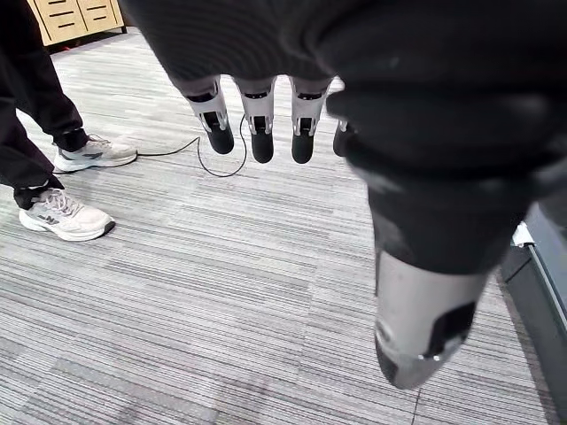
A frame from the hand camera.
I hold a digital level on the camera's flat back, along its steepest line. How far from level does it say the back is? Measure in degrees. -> 50°
